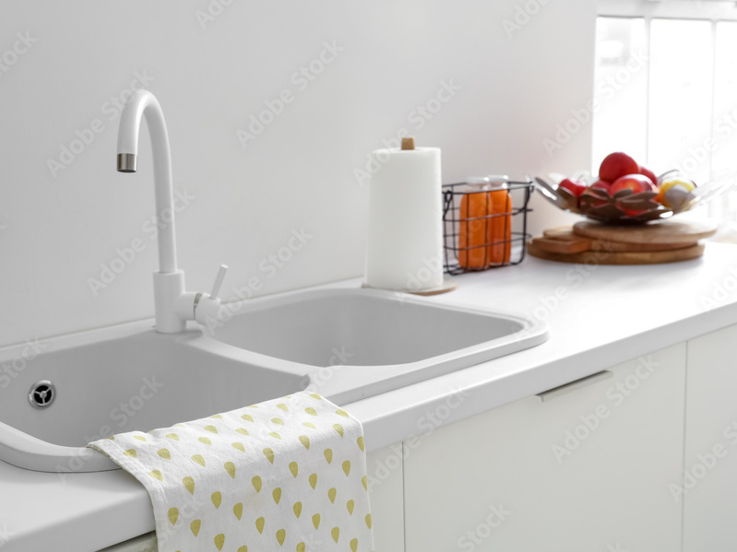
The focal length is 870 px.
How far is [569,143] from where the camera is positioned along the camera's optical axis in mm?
2167

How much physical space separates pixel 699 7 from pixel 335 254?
1.55 metres

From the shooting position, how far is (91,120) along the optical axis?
4.32 ft

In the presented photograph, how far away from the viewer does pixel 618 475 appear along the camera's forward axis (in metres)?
1.28

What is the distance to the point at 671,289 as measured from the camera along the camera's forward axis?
1536mm

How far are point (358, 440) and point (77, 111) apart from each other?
2.35ft

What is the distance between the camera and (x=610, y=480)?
1.27 m

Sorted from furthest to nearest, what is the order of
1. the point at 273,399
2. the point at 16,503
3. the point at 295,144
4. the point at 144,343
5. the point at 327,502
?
1. the point at 295,144
2. the point at 144,343
3. the point at 273,399
4. the point at 327,502
5. the point at 16,503

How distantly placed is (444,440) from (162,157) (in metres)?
0.56

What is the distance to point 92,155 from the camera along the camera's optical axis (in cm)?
133

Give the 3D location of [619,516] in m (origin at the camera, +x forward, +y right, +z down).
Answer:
(1.29, 0.37, 0.36)

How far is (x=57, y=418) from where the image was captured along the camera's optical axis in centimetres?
122

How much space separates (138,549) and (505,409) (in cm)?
51

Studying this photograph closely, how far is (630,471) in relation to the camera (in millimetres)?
1303

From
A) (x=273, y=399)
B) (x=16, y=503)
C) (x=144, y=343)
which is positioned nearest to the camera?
(x=16, y=503)

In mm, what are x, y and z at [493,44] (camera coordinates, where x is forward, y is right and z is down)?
(1924, 275, -509)

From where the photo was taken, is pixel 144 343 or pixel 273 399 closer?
pixel 273 399

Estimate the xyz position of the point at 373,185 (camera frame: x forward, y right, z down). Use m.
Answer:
(1.52, 0.01, -0.16)

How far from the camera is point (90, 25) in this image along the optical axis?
4.25 feet

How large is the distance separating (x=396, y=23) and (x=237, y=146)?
1.48ft

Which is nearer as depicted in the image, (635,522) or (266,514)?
(266,514)

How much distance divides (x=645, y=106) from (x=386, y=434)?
6.17 feet

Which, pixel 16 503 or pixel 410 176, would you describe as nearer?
pixel 16 503
